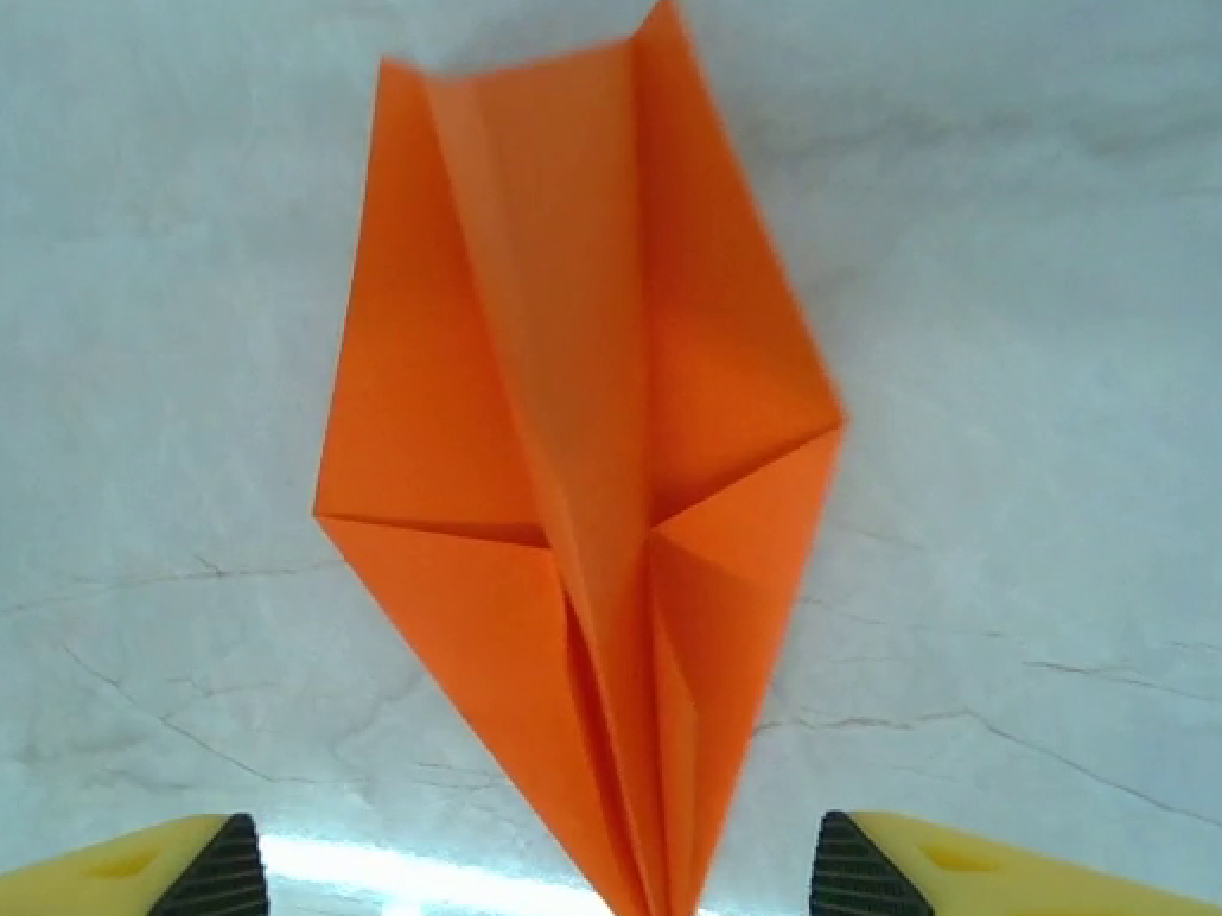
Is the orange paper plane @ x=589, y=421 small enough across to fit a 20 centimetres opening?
Yes.
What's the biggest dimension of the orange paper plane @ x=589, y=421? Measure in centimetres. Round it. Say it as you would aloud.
Sixteen centimetres.
